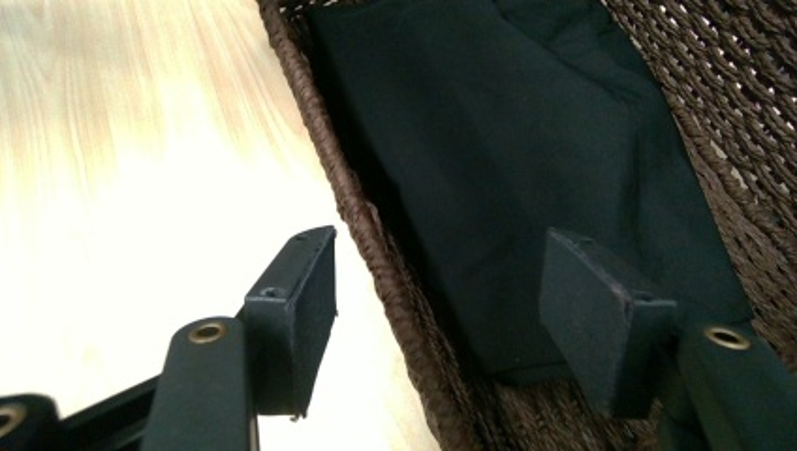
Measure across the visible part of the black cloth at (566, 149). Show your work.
True size ≈ 19.0 cm
Edges: (390, 221), (667, 109)
Size in pixels = √((667 − 390)² + (221 − 109)²) = 299 px
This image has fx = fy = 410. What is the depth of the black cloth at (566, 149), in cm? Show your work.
Distance = focal length × true size / size in pixels = 410 × 19.0 / 299 = 26.1 cm
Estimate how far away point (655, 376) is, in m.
0.070
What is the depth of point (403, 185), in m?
0.244
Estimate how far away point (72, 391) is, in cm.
23.6
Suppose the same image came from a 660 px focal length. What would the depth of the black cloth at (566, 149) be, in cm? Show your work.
Distance = focal length × true size / size in pixels = 660 × 19.0 / 299 = 41.9 cm
